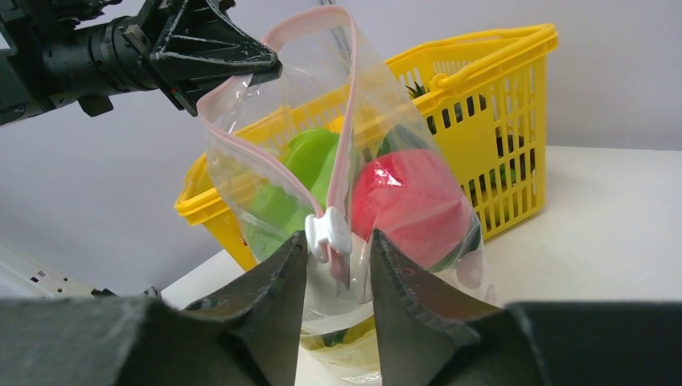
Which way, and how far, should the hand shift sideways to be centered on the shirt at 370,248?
Can't see any shirt
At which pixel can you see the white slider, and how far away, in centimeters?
328,233, 13.6 cm
